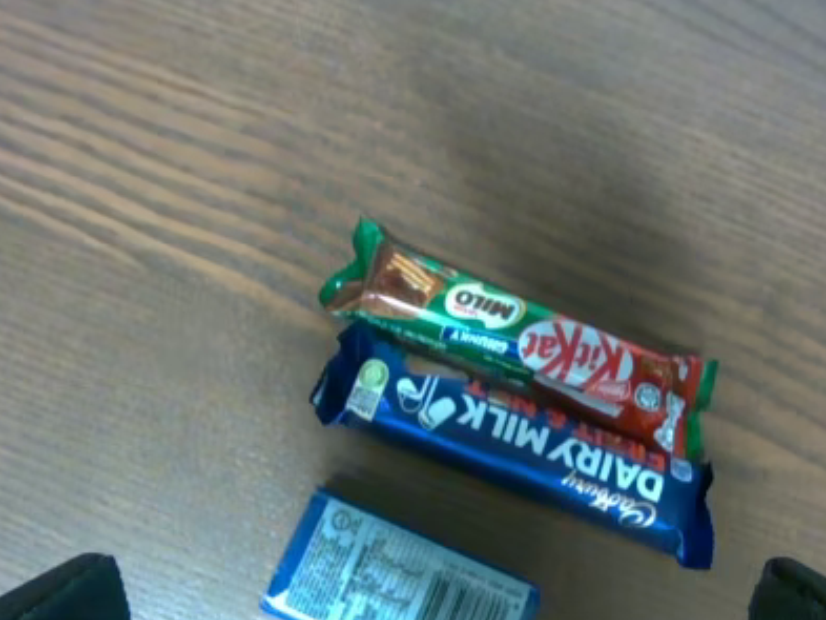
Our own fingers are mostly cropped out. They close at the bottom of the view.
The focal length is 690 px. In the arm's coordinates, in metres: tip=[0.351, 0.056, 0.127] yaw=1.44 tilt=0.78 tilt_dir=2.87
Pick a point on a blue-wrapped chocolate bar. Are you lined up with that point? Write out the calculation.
Blue-wrapped chocolate bar: at (513, 440)
Going straight down, the gripper lands at: (375, 582)
Gap right in the image ≈ 0.044 m
Gap up in the image ≈ 0.045 m
Image right, in the arm's axes = (cos(yaw), sin(yaw)) = (cos(1.44), sin(1.44)) = (0.130, 0.991)
Image up, in the arm's axes = (-sin(yaw), cos(yaw)) = (-0.991, 0.130)
Move = gap right * image right + gap up * image up = 0.044 * (0.130, 0.991) + 0.045 * (-0.991, 0.130) = (-0.039, 0.049) m
New position = tip + move = (0.351, 0.056) + (-0.039, 0.049) = (0.312, 0.105) m
Length of the move = sqrt((-0.039)^2 + 0.049^2) = 0.063 m
Lined up (within 0.02 m)? 0.063 >= 0.02, so no
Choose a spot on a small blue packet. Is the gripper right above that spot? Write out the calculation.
Small blue packet: at (381, 591)
Going straight down, the gripper lands at: (375, 582)
Gap right in the image ≈ 0.001 m
Gap up in the image ≈ -0.003 m
Image right, in the arm's axes = (cos(yaw), sin(yaw)) = (cos(1.44), sin(1.44)) = (0.130, 0.991)
Image up, in the arm's axes = (-sin(yaw), cos(yaw)) = (-0.991, 0.130)
Move = gap right * image right + gap up * image up = 0.001 * (0.130, 0.991) + (-0.003) * (-0.991, 0.130) = (0.003, 0.001) m
New position = tip + move = (0.351, 0.056) + (0.003, 0.001) = (0.354, 0.057) m
Length of the move = sqrt(0.003^2 + 0.001^2) = 0.003 m
Lined up (within 0.02 m)? 0.003 < 0.02, so yes
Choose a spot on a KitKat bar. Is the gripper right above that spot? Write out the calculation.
KitKat bar: at (633, 387)
Going straight down, the gripper lands at: (375, 582)
Gap right in the image ≈ 0.085 m
Gap up in the image ≈ 0.064 m
Image right, in the arm's axes = (cos(yaw), sin(yaw)) = (cos(1.44), sin(1.44)) = (0.130, 0.991)
Image up, in the arm's axes = (-sin(yaw), cos(yaw)) = (-0.991, 0.130)
Move = gap right * image right + gap up * image up = 0.085 * (0.130, 0.991) + 0.064 * (-0.991, 0.130) = (-0.052, 0.093) m
New position = tip + move = (0.351, 0.056) + (-0.052, 0.093) = (0.299, 0.149) m
Length of the move = sqrt((-0.052)^2 + 0.093^2) = 0.107 m
Lined up (within 0.02 m)? 0.107 >= 0.02, so no
